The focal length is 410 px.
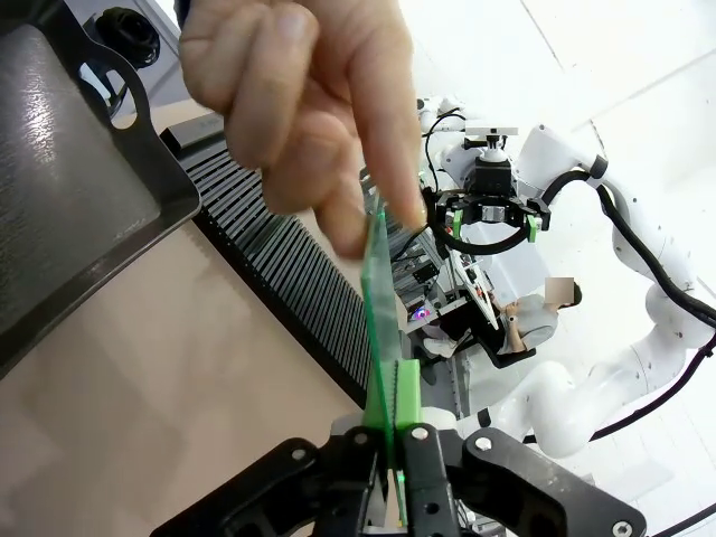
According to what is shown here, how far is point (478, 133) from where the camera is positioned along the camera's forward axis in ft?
1.755

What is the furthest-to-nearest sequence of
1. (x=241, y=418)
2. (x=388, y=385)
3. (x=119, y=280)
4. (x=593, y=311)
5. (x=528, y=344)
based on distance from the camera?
(x=593, y=311)
(x=528, y=344)
(x=241, y=418)
(x=119, y=280)
(x=388, y=385)

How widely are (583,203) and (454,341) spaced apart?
2.265 m

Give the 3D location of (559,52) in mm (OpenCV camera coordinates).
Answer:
(1935, -2131, 3142)

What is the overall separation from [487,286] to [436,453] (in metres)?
2.697

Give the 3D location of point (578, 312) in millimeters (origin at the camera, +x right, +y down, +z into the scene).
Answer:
(2099, 363, 3458)

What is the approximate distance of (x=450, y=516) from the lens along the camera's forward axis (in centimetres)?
7.3

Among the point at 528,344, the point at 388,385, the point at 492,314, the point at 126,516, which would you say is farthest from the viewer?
the point at 528,344

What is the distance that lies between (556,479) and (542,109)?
416.3 centimetres

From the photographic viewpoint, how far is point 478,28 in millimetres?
3127

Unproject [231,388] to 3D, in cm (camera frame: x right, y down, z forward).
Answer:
(-12.0, 10.8, 36.0)

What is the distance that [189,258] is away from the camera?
397 millimetres

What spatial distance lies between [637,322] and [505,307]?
134.5 centimetres

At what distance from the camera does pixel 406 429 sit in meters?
0.110

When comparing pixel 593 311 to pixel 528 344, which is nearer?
pixel 528 344

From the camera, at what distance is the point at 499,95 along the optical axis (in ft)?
11.321

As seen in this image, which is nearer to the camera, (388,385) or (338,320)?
(388,385)

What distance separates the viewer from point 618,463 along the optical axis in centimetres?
220.7

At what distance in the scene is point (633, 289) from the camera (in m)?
3.189

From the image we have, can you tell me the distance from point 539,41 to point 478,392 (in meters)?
3.464

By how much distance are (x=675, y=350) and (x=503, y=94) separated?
3.487 m

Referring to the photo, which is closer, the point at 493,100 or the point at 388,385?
the point at 388,385

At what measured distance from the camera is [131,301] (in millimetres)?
308
